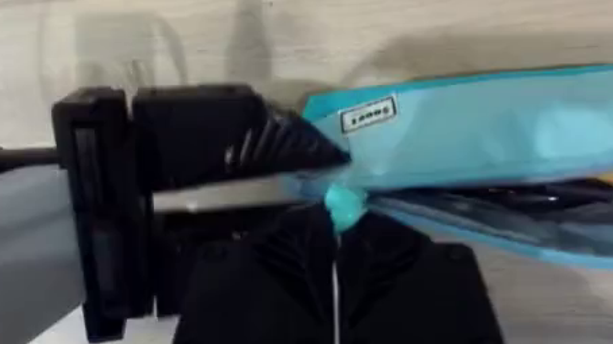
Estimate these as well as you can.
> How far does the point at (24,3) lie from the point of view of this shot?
37.2 cm
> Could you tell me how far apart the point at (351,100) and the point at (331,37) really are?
6.0 cm
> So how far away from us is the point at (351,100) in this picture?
28.6 cm
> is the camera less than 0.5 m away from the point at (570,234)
yes
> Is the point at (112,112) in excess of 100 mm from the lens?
yes
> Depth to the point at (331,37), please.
32.3 cm
